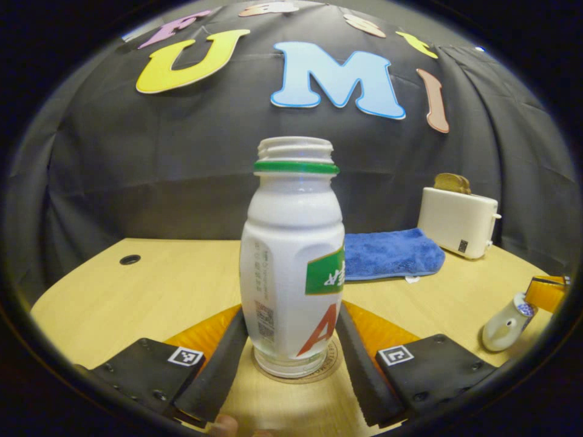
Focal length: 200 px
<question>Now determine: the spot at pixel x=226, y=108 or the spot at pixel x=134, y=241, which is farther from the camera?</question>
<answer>the spot at pixel x=134, y=241</answer>
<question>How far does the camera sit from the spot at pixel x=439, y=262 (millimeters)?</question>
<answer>298 millimetres</answer>
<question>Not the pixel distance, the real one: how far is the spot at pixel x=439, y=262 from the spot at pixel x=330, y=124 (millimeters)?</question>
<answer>428 millimetres</answer>
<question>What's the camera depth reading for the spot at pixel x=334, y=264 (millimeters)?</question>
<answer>84 millimetres</answer>
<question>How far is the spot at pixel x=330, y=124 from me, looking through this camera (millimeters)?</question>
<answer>412 millimetres</answer>
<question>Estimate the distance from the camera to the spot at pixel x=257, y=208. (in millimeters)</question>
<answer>85 millimetres</answer>
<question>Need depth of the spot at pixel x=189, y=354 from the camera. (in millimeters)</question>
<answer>62 millimetres</answer>
